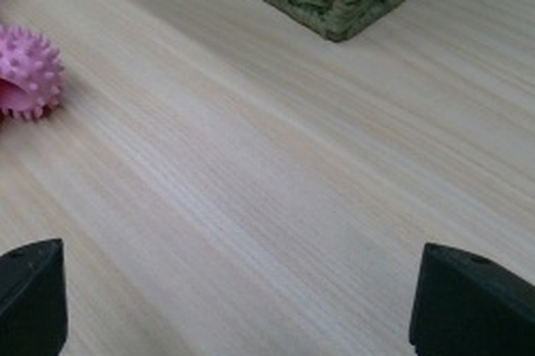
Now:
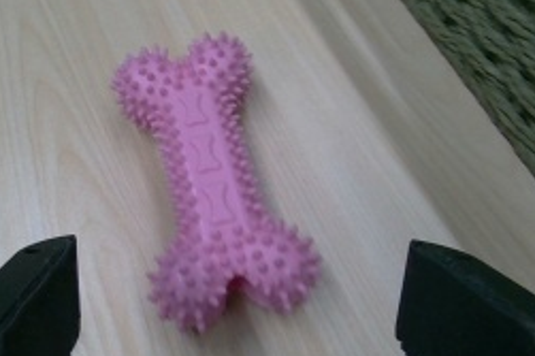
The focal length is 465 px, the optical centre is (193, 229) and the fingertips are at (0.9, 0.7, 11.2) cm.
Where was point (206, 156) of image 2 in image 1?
out of view
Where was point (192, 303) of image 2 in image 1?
out of view
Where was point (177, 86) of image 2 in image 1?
out of view
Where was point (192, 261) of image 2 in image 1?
out of view
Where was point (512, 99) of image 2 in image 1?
out of view
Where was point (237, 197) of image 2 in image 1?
out of view
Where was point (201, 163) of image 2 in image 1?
out of view
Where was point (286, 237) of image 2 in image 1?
[22, 37]
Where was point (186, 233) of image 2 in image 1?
out of view
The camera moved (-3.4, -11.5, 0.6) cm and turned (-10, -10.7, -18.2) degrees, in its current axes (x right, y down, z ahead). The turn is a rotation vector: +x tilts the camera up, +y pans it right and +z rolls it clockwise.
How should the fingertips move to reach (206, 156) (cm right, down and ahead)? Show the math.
Match in image 1: out of view, so can't triangulate
Depth ≈ 16.8 cm
Right of the camera = (x − centre x) × depth / focal length = (206 − 193) × 16.8 / 465 = 0.5 cm
Down from the camera = (y − centre y) × depth / focal length = (156 − 229) × 16.8 / 465 = -2.6 cm
From the fingertips = (right, down, depth) − fingertips = (0.5, -2.6, 16.8) − (0.9, 0.7, 11.2) = (-0.4, -3.3, 5.6) cm
Between the fingers? no
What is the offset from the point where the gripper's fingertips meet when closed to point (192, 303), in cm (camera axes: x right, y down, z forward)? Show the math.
Match in image 1: out of view, so can't triangulate
Depth ≈ 15.3 cm
Right of the camera = (x − centre x) × depth / focal length = (192 − 193) × 15.3 / 465 = 0.0 cm
Down from the camera = (y − centre y) × depth / focal length = (303 − 229) × 15.3 / 465 = 2.4 cm
From the fingertips = (right, down, depth) − fingertips = (0.0, 2.4, 15.3) − (0.9, 0.7, 11.2) = (-0.9, 1.7, 4.1) cm
Between the fingers? no
